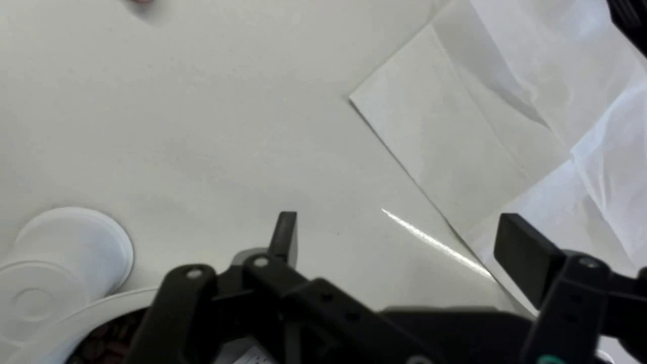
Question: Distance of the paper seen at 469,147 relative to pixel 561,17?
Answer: That's roughly 3.6 in.

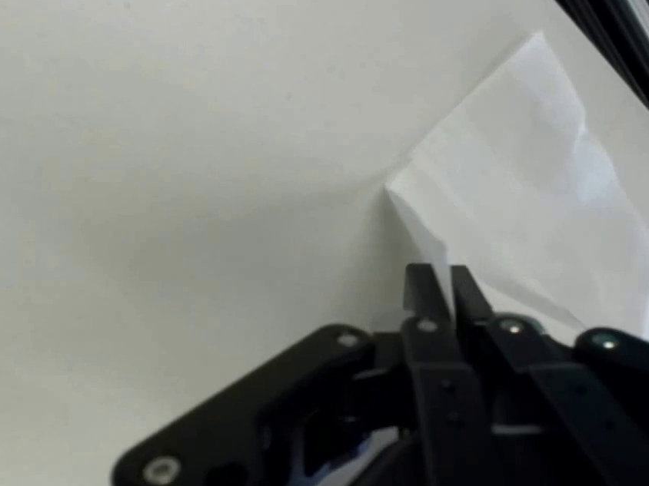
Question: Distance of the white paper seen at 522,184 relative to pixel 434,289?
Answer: That's roughly 3.4 in.

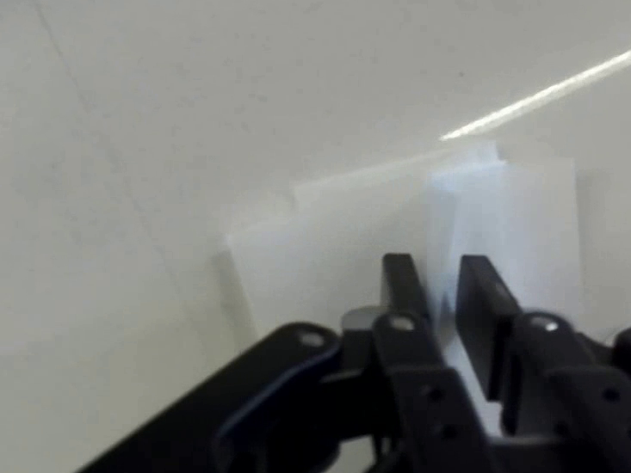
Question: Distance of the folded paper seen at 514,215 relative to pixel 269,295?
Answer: That's roughly 3.1 in.

